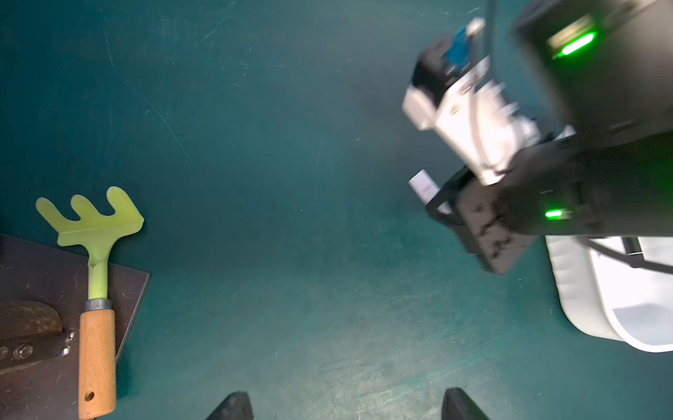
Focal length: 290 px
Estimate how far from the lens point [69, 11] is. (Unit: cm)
The depth is 33.4 cm.

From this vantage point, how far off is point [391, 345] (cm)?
Roughly 28.4 cm from the viewpoint.

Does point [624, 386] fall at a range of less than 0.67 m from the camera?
yes

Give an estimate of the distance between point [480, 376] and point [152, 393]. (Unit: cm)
They're about 31.6 cm apart.

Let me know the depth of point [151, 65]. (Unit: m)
About 0.330 m from the camera.

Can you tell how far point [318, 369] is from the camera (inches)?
About 10.7 in.

